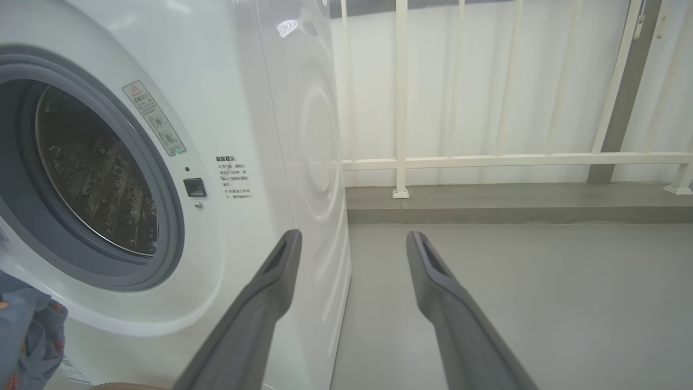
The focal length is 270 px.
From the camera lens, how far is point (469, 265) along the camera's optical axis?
891 mm

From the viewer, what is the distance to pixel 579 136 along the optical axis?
1.103 meters

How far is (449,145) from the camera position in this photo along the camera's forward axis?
3.841 ft

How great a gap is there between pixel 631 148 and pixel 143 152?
5.496 ft

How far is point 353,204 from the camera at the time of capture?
1193 millimetres

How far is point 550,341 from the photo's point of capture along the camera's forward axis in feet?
2.019

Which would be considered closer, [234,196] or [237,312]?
[237,312]

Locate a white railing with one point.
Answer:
(400, 108)

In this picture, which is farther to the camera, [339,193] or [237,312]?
[339,193]

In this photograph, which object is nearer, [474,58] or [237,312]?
[237,312]

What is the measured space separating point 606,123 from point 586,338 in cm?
93.4

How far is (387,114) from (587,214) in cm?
90.4

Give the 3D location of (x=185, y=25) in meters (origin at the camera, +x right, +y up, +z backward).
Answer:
(-0.138, 0.161, -0.218)

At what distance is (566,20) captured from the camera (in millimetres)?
940

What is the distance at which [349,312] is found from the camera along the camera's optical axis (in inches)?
29.32

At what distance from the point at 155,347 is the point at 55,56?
1.405ft

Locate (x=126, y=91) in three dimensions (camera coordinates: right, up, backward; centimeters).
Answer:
(-23.3, 13.0, -27.1)

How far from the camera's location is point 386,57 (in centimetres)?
105.1
